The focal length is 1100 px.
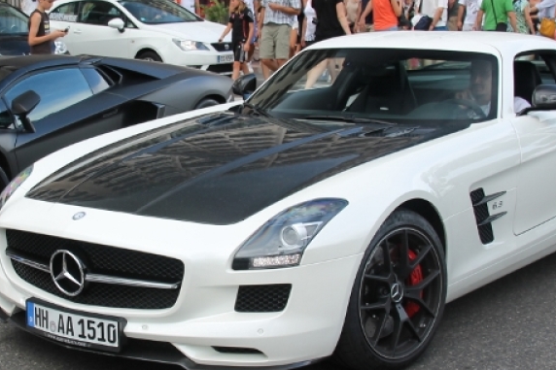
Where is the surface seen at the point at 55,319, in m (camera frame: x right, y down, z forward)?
(-0.94, 0.57, 4.59)

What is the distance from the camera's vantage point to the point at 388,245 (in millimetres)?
4771

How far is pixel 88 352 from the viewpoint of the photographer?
15.2 feet

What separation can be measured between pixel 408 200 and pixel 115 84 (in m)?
4.06

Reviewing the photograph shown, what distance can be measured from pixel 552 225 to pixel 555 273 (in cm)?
63

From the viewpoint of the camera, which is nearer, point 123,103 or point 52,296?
point 52,296

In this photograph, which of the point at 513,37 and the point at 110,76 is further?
the point at 110,76

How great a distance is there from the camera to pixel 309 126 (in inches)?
226

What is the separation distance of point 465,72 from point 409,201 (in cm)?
133

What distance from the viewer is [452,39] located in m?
6.28

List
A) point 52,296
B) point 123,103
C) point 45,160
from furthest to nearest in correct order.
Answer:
1. point 123,103
2. point 45,160
3. point 52,296

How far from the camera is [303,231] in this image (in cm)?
444

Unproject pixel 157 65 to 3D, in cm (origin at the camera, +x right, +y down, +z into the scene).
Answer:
(-103, -103, 940)

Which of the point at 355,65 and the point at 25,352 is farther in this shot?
the point at 355,65

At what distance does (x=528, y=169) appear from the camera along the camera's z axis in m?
5.81

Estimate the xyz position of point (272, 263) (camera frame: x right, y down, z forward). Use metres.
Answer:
(-0.02, 0.31, 4.33)

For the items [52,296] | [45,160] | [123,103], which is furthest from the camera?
[123,103]

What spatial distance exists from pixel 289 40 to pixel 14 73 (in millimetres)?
7121

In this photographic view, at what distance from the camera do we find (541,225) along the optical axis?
19.6 feet

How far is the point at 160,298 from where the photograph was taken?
172 inches

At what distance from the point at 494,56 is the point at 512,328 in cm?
149

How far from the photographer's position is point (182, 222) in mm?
4481

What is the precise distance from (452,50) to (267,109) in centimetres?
105
